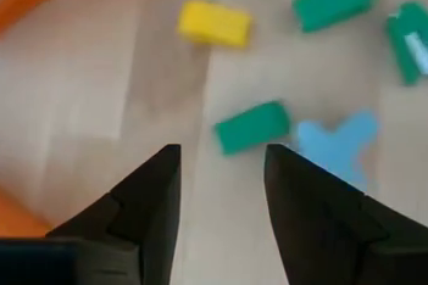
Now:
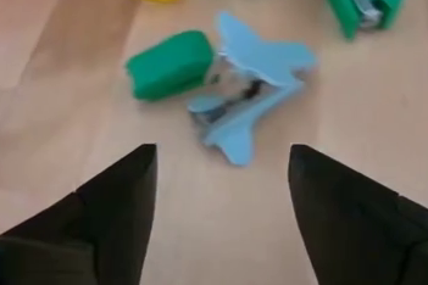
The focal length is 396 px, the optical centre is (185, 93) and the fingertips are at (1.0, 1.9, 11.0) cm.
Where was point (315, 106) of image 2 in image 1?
[373, 155]
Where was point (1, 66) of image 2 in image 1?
[102, 115]
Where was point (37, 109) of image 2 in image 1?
[142, 158]
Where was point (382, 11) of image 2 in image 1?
out of view
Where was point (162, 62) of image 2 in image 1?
[246, 131]
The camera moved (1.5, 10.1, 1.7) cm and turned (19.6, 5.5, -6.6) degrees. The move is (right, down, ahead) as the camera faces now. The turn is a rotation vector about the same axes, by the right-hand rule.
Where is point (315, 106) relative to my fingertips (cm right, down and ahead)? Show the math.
Match in image 1: (373, 155)
Lens distortion: small
With the camera's turn undone = (373, 155) rotated by (-19.6, -5.5, 6.6) degrees = (332, 324)
Shift in y = 324 - 106 = 218 px
Pixels from centre = 324 - 93 = 231 px
Depth = (focal length * move down - pixels from centre * move ahead) / shift = (396 * 10.1 - 231 * 1.7) / 218 = (3999.6 - 392.7) / 218 = 3606.9 / 218 = 16.5 cm
Right of the camera = (x - centre x) * depth / focal length = (315 - 185) * 16.5 / 396 = 5.4 cm
Down from the camera = (y - centre y) * depth / focal length = (106 - 93) * 16.5 / 396 = 0.5 cm
Offset = (right, down, depth) - fingertips = (5.4, 0.5, 16.5) - (1.0, 1.9, 11.0) = (4.4, -1.4, 5.5) cm
Between the fingers? no
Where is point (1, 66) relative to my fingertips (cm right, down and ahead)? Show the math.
Match in image 1: (102, 115)
Lens distortion: small
With the camera's turn undone = (102, 115) rotated by (-19.6, -5.5, 6.6) degrees = (42, 248)
Shift in y = 248 - 66 = 182 px
Pixels from centre = 248 - 93 = 155 px
Depth = (focal length * move down - pixels from centre * move ahead) / shift = (396 * 10.1 - 155 * 1.7) / 182 = (3999.6 - 263.5) / 182 = 3736.1 / 182 = 20.5 cm
Right of the camera = (x - centre x) * depth / focal length = (1 - 185) * 20.5 / 396 = -9.5 cm
Down from the camera = (y - centre y) * depth / focal length = (66 - 93) * 20.5 / 396 = -1.4 cm
Offset = (right, down, depth) - fingertips = (-9.5, -1.4, 20.5) - (1.0, 1.9, 11.0) = (-10.5, -3.3, 9.5) cm
Between the fingers? no
